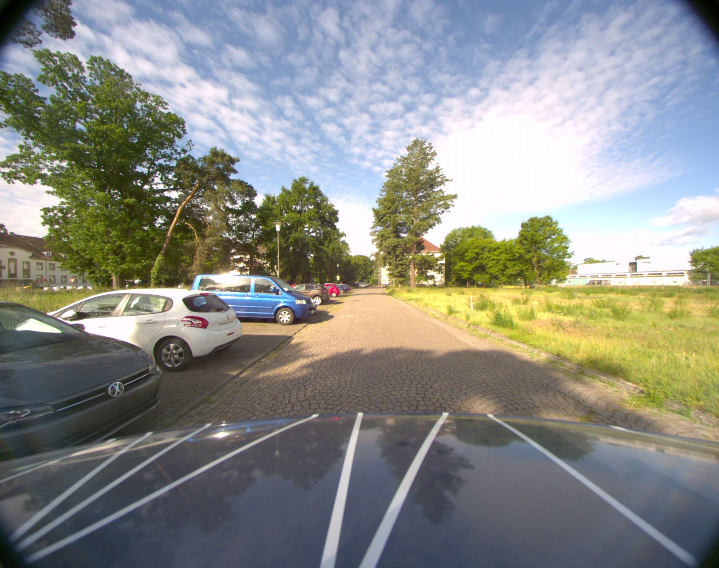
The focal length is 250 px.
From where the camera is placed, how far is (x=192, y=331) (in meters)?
4.63

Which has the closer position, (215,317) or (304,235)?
(215,317)

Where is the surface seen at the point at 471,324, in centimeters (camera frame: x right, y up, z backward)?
(407, -140, -932)

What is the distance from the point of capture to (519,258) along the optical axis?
139ft

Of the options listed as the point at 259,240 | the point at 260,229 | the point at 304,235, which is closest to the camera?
the point at 260,229

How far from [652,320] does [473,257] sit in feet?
172

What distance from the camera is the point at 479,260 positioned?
1980 inches

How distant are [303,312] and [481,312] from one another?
25.0ft

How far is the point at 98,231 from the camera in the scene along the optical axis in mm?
29936

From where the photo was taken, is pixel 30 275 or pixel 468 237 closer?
pixel 468 237

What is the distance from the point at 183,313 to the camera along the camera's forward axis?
15.3ft

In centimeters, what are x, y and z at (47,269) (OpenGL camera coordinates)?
(-9474, 515, -7622)

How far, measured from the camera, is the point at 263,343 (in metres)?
7.44

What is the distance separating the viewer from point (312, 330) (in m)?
9.47

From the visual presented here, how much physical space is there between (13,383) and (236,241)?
4557cm

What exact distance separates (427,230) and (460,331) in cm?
4327

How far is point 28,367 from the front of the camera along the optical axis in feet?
8.29

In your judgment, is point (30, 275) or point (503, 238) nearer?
point (503, 238)

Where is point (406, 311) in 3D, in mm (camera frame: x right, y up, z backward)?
(2785, -1481, -15335)

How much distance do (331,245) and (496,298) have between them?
4237cm

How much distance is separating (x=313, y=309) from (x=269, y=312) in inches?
78.8

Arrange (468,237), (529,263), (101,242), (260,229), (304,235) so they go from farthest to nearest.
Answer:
(468,237) > (304,235) > (260,229) > (529,263) > (101,242)

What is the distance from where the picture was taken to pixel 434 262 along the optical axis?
50007 millimetres
